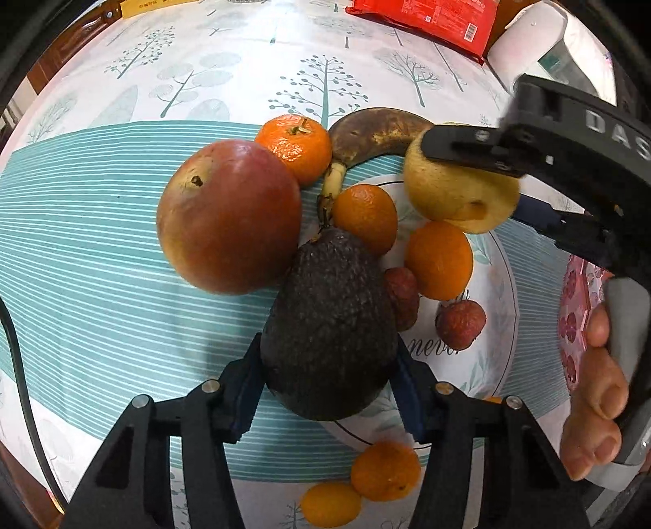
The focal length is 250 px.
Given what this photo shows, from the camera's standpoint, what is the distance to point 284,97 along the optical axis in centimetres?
15.6

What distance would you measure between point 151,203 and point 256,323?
9.8cm

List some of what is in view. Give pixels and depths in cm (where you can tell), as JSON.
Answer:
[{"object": "brown banana", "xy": [374, 130], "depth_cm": 13.7}, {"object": "teal striped runner", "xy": [81, 276]}, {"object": "dark avocado", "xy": [329, 325], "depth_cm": 8.0}, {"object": "round white mat", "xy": [494, 284], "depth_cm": 17.2}, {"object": "large red apple", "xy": [228, 215], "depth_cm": 7.9}]

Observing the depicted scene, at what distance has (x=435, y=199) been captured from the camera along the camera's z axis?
0.111 meters

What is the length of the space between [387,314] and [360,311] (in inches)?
0.55

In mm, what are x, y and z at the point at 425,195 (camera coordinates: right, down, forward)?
(50, -40, 113)

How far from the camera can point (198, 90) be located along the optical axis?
0.141m

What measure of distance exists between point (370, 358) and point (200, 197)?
82mm

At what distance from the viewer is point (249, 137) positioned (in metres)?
0.144

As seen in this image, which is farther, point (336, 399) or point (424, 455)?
point (424, 455)

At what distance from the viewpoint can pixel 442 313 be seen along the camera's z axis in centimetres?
14.4

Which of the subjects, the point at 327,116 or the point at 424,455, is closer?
the point at 424,455

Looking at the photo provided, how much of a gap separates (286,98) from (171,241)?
0.149 m

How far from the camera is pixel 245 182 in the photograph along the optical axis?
3.24 inches

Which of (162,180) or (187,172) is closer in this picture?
(187,172)

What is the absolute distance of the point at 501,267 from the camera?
7.02 inches

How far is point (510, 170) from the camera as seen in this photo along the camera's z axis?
0.069m

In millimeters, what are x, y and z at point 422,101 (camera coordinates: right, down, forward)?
(102, -180, 197)
